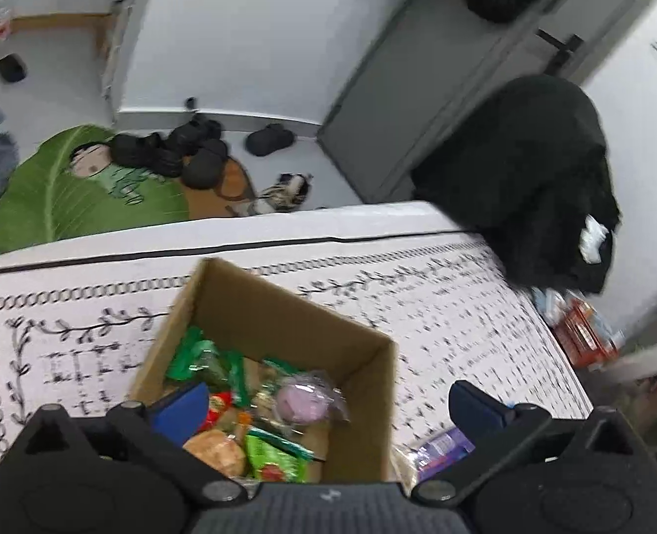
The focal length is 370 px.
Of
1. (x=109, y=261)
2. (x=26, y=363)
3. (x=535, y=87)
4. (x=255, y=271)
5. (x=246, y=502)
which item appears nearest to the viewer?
(x=246, y=502)

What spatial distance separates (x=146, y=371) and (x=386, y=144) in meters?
1.30

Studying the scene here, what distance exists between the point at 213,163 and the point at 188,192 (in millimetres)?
130

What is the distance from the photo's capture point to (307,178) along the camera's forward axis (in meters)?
1.09

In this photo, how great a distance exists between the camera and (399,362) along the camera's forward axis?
368mm

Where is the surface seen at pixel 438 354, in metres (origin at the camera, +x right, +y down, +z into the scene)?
(0.127, 0.099, 0.401)

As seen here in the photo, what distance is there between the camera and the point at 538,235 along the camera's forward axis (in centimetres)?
54.5

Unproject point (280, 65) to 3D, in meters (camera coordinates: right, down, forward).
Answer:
(-0.173, -0.733, 1.184)

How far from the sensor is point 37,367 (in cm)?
19.7

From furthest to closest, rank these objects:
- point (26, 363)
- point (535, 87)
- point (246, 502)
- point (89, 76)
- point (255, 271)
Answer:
point (89, 76), point (535, 87), point (255, 271), point (26, 363), point (246, 502)

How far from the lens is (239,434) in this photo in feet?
0.73

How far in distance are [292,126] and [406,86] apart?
1.651 feet

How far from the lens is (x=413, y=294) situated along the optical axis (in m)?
0.45

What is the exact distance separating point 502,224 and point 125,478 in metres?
0.63

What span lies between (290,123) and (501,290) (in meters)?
1.17

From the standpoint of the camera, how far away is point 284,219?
1.350 ft

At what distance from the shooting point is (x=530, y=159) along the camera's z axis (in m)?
0.51

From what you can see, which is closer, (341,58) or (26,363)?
(26,363)

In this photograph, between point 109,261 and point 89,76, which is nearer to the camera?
point 109,261

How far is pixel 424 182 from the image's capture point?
716 millimetres

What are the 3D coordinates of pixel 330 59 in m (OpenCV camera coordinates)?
(0.007, -0.805, 1.264)

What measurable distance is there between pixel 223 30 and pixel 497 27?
0.87m

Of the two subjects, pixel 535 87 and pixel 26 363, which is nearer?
pixel 26 363
